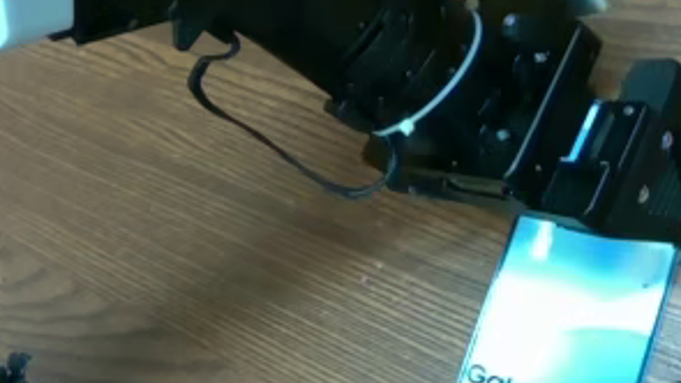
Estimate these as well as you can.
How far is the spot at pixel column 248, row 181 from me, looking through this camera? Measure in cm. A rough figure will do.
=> Approx. 45 centimetres.
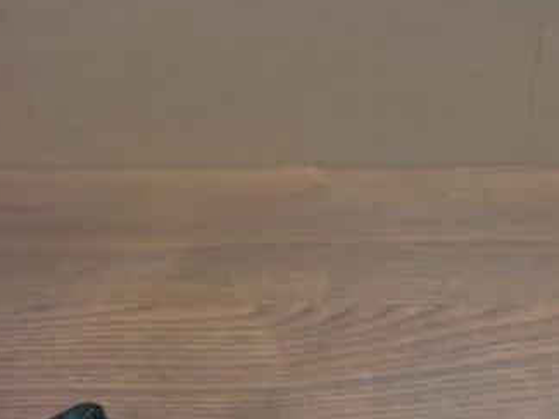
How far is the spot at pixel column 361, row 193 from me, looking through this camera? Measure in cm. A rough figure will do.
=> Approx. 57 centimetres.
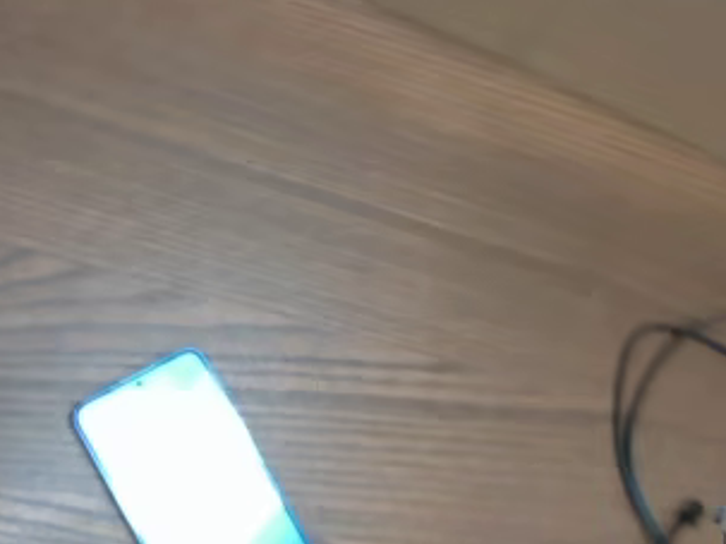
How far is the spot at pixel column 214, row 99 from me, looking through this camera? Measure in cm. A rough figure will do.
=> Approx. 50 centimetres.
